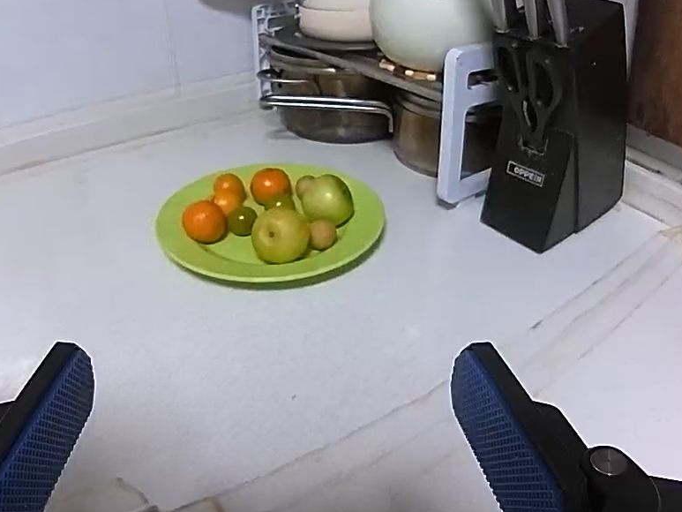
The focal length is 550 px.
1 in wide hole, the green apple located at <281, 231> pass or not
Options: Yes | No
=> No
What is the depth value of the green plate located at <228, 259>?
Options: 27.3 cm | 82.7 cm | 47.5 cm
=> 47.5 cm
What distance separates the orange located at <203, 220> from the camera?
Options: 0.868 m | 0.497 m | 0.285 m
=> 0.497 m
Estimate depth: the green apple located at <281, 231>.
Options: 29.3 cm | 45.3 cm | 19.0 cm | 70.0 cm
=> 45.3 cm
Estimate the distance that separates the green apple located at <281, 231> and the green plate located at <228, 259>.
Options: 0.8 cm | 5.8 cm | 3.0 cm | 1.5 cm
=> 5.8 cm
